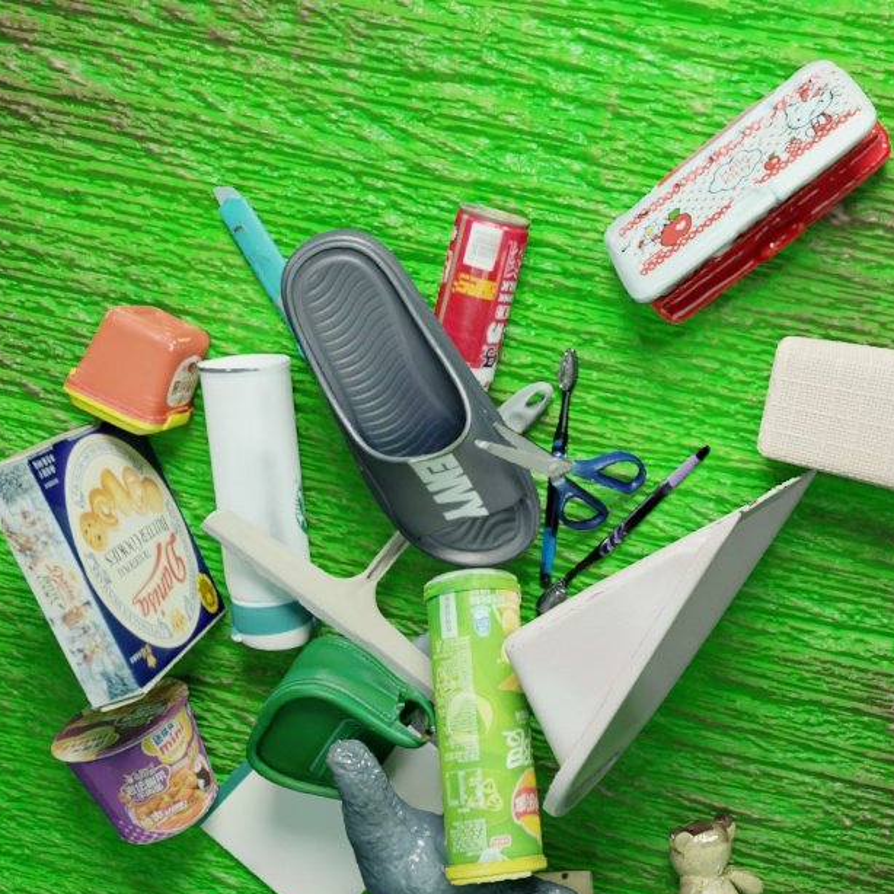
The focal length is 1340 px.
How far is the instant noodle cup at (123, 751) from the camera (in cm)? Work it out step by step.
Opposite edges: (50, 751), (187, 697)
Physical size parallel to the image plane: about 11.8 cm
Size in the image = sqrt((187 - 50)^2 + (751 - 697)^2) = 147 px
Distance = focal length * physical size / size in the image = 1340 * 11.8 / 147 = 107.6 cm
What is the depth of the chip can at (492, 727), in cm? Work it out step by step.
Opposite edges: (472, 569), (498, 880)
Physical size parallel to the image plane: about 22.5 cm
Size in the image = sqrt((498 - 472)^2 + (880 - 569)^2) = 312 px
Distance = focal length * physical size / size in the image = 1340 * 22.5 / 312 = 96.6 cm
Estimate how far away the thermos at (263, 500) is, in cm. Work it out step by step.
Opposite edges: (243, 355), (274, 650)
Physical size parallel to the image plane: about 22.7 cm
Size in the image = sqrt((274 - 243)^2 + (650 - 355)^2) = 297 px
Distance = focal length * physical size / size in the image = 1340 * 22.7 / 297 = 102.4 cm
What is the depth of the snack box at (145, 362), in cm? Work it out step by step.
Opposite edges: (71, 369), (186, 423)
Physical size parallel to the image plane: about 9.3 cm
Size in the image = sqrt((186 - 71)^2 + (423 - 369)^2) = 127 px
Distance = focal length * physical size / size in the image = 1340 * 9.3 / 127 = 98.1 cm
